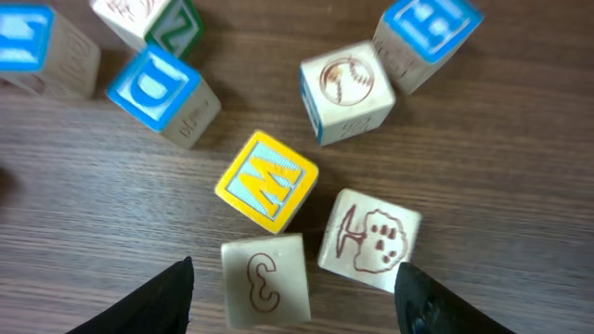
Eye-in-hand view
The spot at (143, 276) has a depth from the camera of 5.5 inches.
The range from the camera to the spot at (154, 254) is 5.6 inches.
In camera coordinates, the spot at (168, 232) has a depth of 5.7 inches.
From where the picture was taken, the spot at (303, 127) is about 6.0 inches away.
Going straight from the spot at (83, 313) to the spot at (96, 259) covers 1.0 inches.
